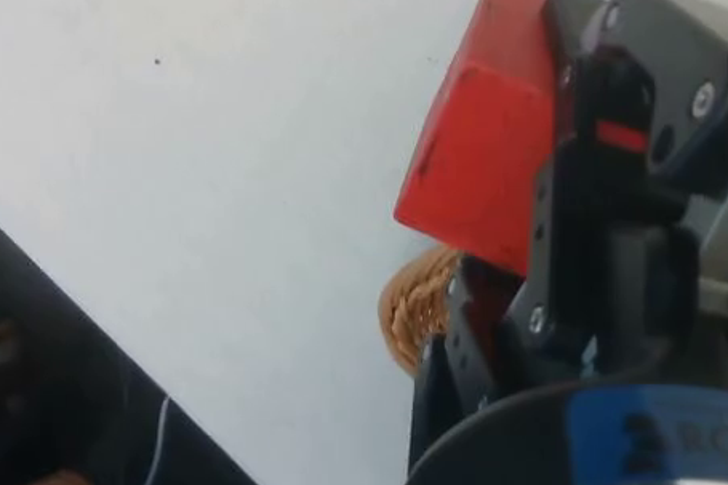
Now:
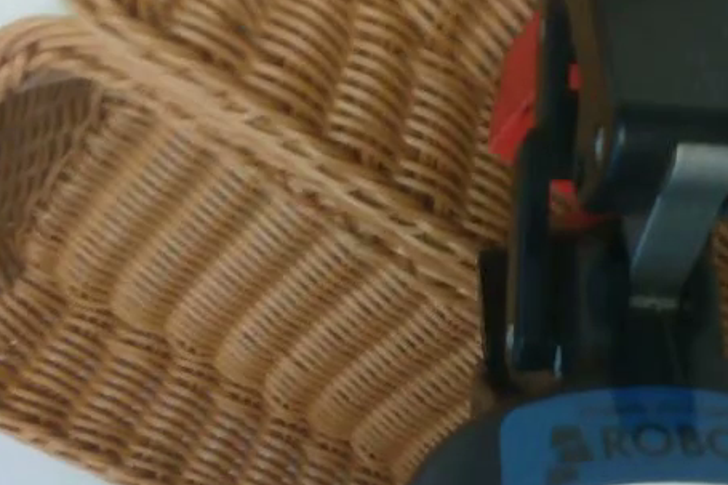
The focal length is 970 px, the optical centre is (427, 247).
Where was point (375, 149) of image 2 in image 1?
out of view
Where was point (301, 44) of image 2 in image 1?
out of view
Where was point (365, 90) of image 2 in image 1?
out of view
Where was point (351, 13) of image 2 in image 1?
out of view
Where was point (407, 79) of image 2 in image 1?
out of view
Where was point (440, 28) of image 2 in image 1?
out of view
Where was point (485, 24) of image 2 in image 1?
out of view
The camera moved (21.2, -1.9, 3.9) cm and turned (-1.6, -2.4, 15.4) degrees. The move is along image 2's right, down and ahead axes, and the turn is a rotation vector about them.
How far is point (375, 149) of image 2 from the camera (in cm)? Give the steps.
Match in image 1: out of view, so can't triangulate
Estimated depth ≈ 27.8 cm
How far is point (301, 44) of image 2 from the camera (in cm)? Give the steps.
Match in image 1: out of view, so can't triangulate
Estimated depth ≈ 27.7 cm
